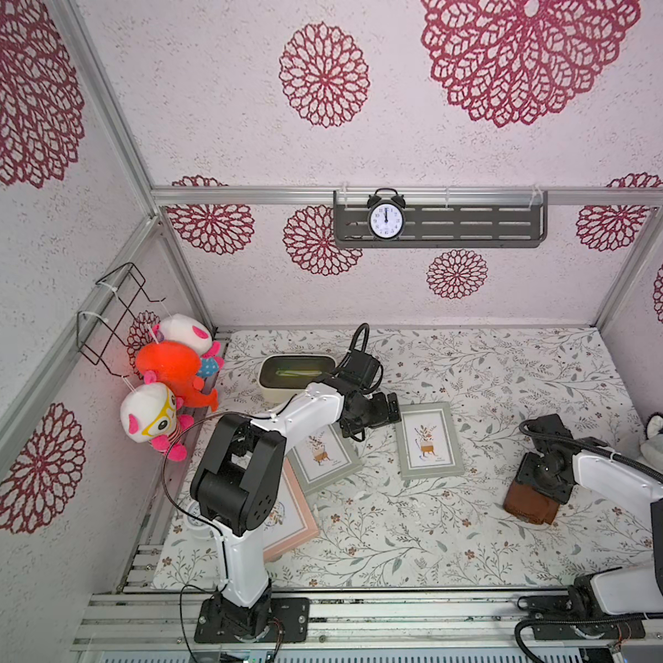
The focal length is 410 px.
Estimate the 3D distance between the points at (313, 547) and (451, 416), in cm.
44.1
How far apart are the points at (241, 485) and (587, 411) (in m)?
0.884
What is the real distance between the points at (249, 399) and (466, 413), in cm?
56.6
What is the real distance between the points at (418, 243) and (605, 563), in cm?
78.3
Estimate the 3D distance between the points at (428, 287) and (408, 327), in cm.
14.3
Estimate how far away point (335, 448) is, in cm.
97.5
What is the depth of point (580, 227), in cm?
103.6
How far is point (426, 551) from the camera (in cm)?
83.6
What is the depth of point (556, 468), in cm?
67.8
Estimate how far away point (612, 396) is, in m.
1.083
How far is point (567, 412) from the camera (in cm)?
105.3
